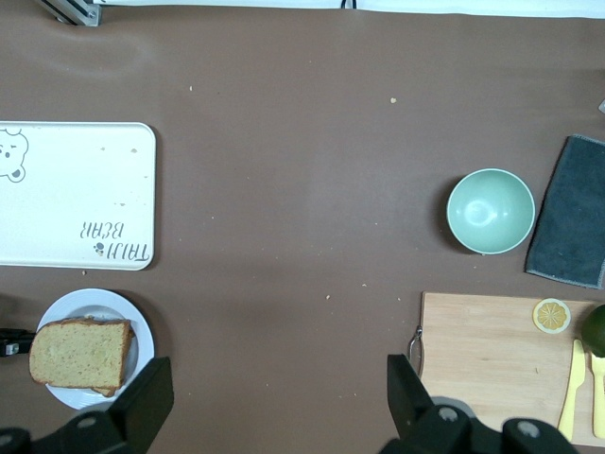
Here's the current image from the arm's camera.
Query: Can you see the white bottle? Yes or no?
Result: No.
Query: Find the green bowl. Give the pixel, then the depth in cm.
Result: (491, 211), 60.6 cm
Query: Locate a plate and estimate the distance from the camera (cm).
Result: (132, 321), 63.9 cm
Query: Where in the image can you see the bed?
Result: I can't see the bed here.
